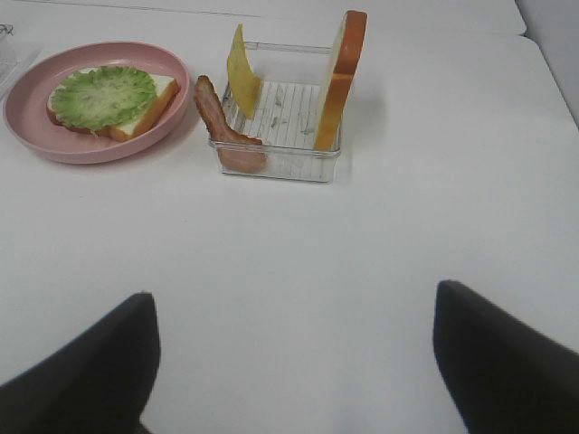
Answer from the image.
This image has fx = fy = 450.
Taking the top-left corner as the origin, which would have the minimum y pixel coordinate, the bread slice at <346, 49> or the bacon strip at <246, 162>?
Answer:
the bread slice
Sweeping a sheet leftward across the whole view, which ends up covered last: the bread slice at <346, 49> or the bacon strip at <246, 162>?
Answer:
the bacon strip
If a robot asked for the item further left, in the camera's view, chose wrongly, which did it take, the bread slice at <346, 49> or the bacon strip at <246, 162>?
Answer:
the bread slice
